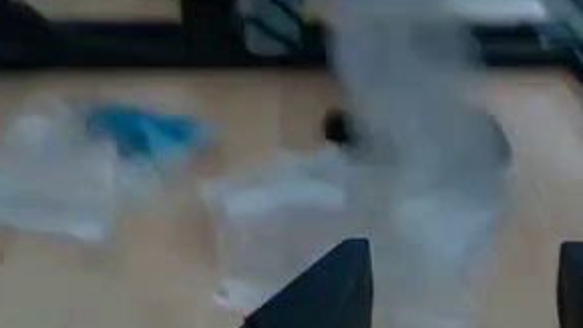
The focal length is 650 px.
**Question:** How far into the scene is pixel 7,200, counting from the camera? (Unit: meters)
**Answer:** approximately 0.49 m

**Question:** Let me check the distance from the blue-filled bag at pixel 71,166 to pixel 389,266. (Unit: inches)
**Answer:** approximately 10 in

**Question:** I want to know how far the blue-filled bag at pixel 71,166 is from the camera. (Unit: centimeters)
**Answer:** approximately 52 cm

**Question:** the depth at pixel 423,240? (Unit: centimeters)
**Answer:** approximately 45 cm

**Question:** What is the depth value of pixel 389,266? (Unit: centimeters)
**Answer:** approximately 43 cm

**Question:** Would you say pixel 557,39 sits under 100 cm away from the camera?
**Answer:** yes

